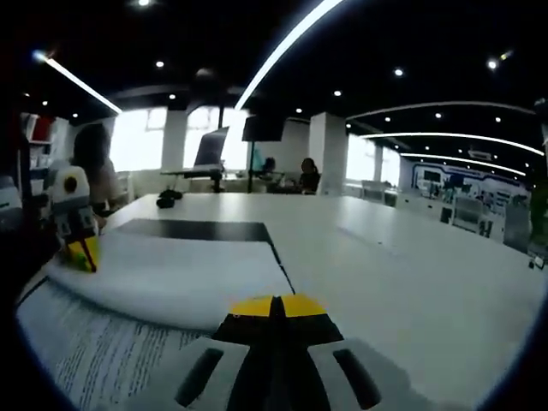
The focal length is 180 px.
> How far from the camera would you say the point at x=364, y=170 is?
527.6 cm
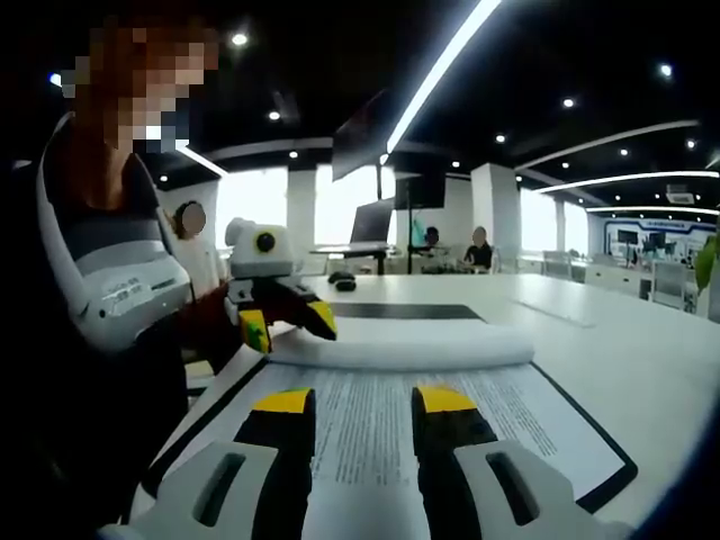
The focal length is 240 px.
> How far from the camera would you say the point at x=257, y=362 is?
25.2 cm
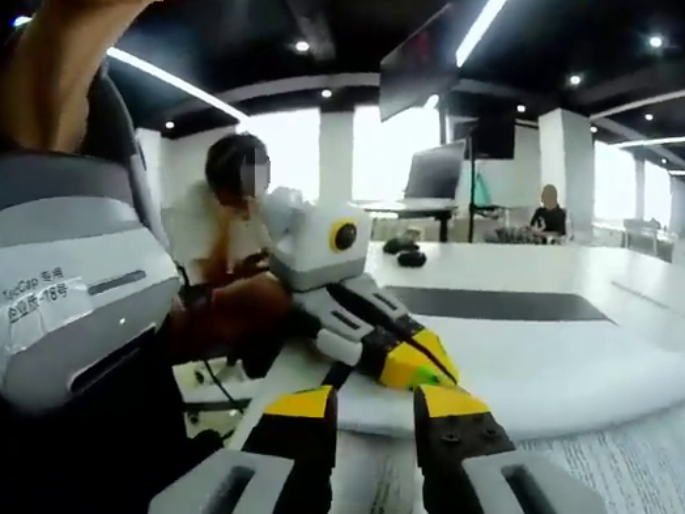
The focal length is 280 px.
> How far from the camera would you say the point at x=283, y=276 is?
23.2 cm
